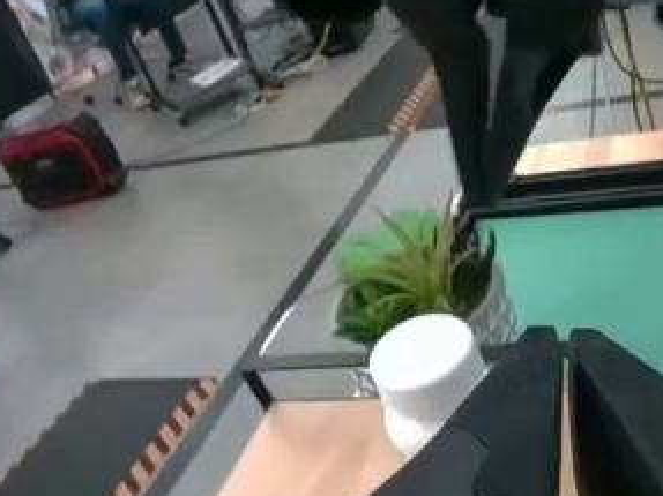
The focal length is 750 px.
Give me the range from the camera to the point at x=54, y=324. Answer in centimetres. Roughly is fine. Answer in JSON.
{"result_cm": 304}
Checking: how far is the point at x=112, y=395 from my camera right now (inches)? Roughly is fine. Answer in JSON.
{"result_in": 98}
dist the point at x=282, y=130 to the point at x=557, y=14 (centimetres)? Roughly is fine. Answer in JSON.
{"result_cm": 365}
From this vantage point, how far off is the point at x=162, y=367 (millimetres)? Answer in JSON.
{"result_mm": 2487}
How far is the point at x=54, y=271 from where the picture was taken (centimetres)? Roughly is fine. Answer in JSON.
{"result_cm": 343}
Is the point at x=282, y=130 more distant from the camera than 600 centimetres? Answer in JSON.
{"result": false}
